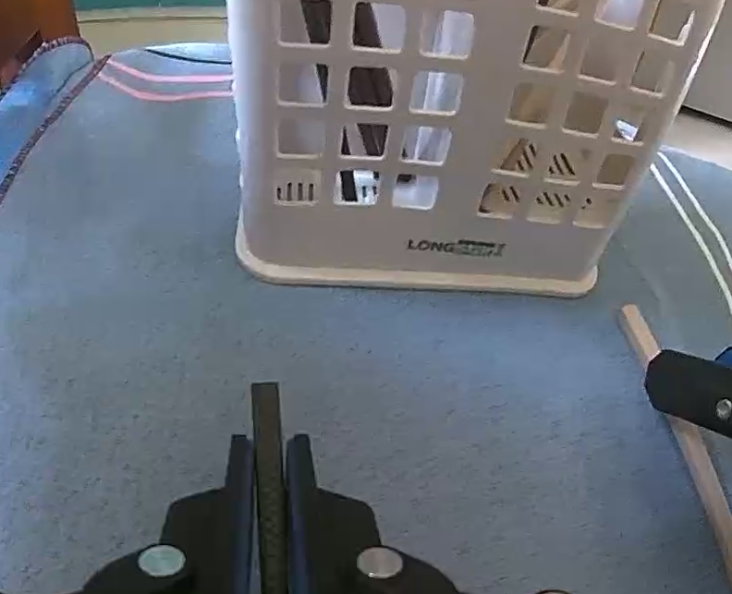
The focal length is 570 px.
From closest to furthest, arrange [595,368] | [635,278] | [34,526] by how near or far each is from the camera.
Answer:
[34,526] → [595,368] → [635,278]

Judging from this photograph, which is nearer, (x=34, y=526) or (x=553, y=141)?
(x=34, y=526)

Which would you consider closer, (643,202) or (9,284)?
(9,284)

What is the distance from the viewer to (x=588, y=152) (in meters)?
0.182

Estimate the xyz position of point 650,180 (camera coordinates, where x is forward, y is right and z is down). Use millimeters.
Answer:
(295, 166, -67)

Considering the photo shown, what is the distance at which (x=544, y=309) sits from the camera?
213 millimetres

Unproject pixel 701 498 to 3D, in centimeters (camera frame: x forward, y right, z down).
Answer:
(16.6, 12.1, 6.7)

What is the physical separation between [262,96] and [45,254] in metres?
0.102

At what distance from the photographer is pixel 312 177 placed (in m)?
0.184

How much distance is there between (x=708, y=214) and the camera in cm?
28.6

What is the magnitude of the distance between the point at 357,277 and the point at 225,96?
141 mm

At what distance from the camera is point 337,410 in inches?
6.62

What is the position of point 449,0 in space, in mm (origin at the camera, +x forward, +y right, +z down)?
(140, 26, -81)

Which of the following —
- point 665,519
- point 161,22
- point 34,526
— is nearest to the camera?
point 34,526

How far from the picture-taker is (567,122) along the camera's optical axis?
0.573 feet

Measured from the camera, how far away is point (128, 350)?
0.549 ft

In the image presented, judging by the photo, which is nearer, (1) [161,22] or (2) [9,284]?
(2) [9,284]

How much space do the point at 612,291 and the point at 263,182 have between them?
0.491ft

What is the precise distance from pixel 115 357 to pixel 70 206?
3.16 inches

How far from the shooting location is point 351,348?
0.185m

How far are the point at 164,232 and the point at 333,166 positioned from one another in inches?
2.81

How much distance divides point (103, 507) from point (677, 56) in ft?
0.719

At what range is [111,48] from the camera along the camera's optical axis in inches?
44.50
